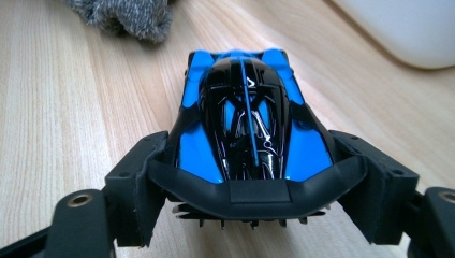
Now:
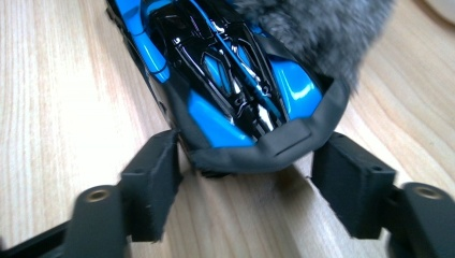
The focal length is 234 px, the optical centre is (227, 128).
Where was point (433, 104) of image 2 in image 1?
[396, 137]
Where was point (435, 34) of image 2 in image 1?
[394, 75]
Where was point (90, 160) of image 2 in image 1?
hidden
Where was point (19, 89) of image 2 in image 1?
[48, 151]
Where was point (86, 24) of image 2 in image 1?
[100, 92]
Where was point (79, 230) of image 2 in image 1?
on the gripper
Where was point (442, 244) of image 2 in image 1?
on the gripper
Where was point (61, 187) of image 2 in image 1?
hidden
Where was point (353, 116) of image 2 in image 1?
hidden
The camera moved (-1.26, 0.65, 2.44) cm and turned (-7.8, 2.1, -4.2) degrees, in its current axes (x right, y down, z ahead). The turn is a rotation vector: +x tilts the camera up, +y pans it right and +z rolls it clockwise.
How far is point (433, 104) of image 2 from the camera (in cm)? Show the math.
Match in image 1: (396, 137)
Lens distortion: small
Corrected for the turn = (396, 137) rotated by (7.8, -2.1, 4.2) degrees = (383, 117)
Disparity in x = 383 − 433 = -50 px
Pixels from centre = 383 − 227 = 156 px
Depth = (focal length × move right − pixels from centre × move ahead) ÷ disparity = (234 × (-1.26) − 156 × 2.44) ÷ (-50) = (-294.84 − 380.64) ÷ (-50) = -675.48 ÷ (-50) = 13.5 cm
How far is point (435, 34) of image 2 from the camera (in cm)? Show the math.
Match in image 1: (394, 75)
Lens distortion: small
Corrected for the turn = (394, 75) rotated by (7.8, -2.1, 4.2) degrees = (392, 55)
Disparity in x = 392 − 435 = -43 px
Pixels from centre = 392 − 227 = 165 px
Depth = (focal length × move right − pixels from centre × move ahead) ÷ disparity = (234 × (-1.26) − 165 × 2.44) ÷ (-43) = (-294.84 − 402.6) ÷ (-43) = -697.44 ÷ (-43) = 16.2 cm
